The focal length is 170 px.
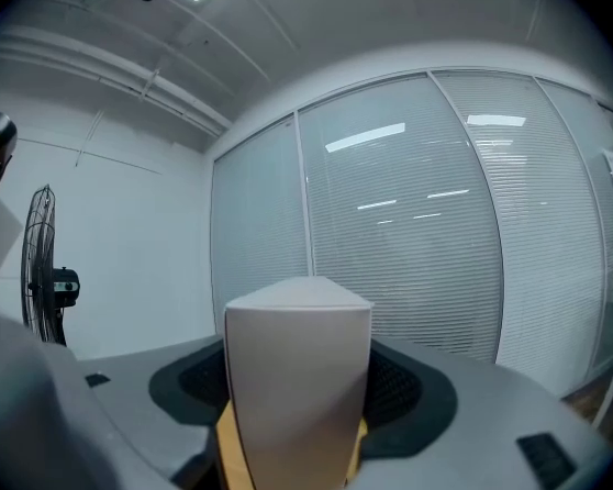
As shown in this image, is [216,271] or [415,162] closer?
[415,162]

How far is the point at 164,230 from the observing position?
1274 millimetres

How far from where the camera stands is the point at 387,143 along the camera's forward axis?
0.878 m

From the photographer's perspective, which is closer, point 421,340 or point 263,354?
point 263,354

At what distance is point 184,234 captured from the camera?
145.1cm

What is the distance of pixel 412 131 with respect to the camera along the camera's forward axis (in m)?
0.810

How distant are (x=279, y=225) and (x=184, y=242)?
3.571ft

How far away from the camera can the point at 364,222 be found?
3.024ft

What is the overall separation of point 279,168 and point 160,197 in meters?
1.241

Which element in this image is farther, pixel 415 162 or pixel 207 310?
pixel 207 310

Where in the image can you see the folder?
[298,397]

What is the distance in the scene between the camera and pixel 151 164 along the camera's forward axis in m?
1.187

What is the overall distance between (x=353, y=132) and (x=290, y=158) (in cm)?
48.7

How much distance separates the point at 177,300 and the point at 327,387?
1772 millimetres

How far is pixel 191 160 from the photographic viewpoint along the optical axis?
1624 mm

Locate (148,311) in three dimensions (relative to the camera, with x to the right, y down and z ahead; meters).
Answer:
(-1.353, 0.574, 1.014)

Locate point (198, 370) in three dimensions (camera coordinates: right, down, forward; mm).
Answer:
(-53, 64, 61)

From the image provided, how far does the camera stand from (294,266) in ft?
3.612
